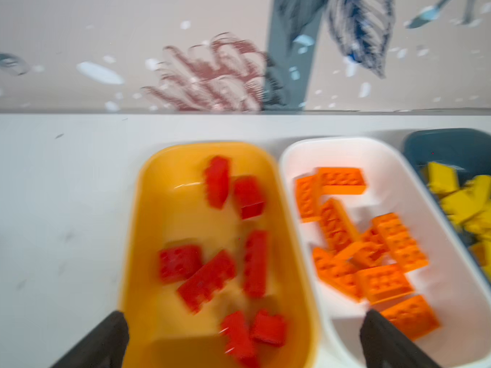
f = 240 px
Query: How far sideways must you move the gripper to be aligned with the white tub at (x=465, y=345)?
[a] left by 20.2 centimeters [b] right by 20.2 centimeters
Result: b
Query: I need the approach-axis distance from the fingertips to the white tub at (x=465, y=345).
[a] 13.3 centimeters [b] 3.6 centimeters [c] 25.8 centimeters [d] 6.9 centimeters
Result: d
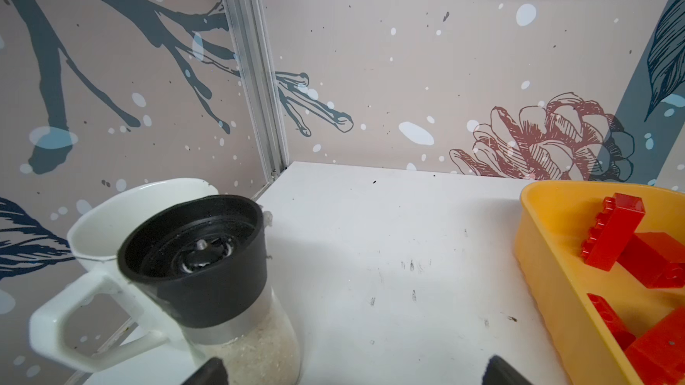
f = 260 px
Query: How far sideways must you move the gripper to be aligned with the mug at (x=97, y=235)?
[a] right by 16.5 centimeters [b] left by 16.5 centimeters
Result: b
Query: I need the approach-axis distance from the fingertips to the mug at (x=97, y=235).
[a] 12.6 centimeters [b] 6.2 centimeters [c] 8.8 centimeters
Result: c
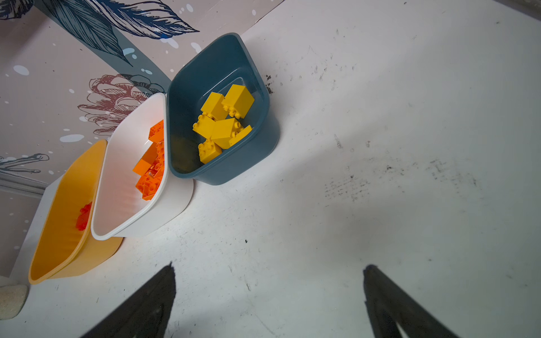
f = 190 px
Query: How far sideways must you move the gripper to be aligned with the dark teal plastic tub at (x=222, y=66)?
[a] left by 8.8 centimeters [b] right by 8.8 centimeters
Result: a
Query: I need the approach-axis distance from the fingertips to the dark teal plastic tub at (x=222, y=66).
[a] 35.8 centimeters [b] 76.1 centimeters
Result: a
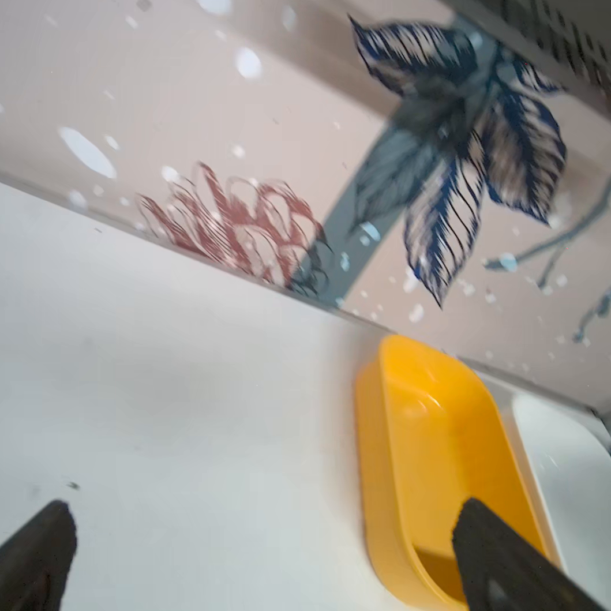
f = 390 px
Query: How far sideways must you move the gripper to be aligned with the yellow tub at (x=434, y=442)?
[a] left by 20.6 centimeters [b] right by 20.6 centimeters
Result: b
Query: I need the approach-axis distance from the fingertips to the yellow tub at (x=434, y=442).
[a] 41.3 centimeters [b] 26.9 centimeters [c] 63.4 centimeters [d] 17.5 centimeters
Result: b
